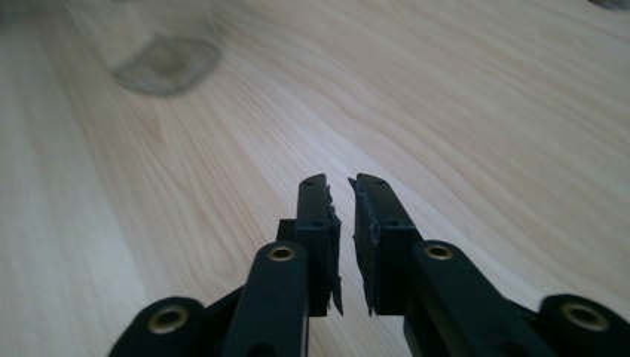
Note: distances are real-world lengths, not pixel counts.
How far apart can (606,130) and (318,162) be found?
180mm

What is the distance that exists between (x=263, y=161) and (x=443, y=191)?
10.3 cm

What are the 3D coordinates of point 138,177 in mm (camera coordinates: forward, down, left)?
(185, 0, 101)

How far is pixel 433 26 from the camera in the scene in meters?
0.28

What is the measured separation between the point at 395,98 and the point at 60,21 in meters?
0.31

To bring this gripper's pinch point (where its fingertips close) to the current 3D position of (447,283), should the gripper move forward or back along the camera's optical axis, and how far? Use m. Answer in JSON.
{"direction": "back", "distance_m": 0.053}

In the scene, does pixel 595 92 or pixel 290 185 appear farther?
pixel 595 92

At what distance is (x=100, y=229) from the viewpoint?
166mm

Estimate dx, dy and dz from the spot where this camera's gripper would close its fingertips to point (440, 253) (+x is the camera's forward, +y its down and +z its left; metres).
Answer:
(-0.042, 0.010, -0.019)

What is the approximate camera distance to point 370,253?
0.264ft

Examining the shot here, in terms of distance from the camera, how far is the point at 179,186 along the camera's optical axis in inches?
7.11

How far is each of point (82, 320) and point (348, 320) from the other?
0.12 m

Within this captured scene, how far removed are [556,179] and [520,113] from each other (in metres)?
0.05

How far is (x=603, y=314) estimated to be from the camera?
5.3 centimetres

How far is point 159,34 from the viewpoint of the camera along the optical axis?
0.905 ft

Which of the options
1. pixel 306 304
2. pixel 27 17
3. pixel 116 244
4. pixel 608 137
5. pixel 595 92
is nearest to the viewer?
pixel 306 304

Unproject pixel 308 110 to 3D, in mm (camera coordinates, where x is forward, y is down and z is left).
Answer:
(216, -45, 4)

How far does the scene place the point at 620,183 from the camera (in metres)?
0.18

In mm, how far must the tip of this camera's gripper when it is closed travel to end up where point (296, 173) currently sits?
76

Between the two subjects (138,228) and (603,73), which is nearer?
(138,228)

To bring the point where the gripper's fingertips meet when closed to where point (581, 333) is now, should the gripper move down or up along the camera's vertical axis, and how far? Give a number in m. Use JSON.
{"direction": "down", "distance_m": 0.018}

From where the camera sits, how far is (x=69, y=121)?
21.5cm

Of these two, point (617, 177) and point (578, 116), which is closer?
point (617, 177)

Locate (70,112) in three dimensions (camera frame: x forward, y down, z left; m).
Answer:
(0.220, -0.045, 0.168)

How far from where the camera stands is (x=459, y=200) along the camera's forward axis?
6.79 inches

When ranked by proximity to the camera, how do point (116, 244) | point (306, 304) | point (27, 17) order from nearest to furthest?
point (306, 304) → point (116, 244) → point (27, 17)

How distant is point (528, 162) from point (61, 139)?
287 mm
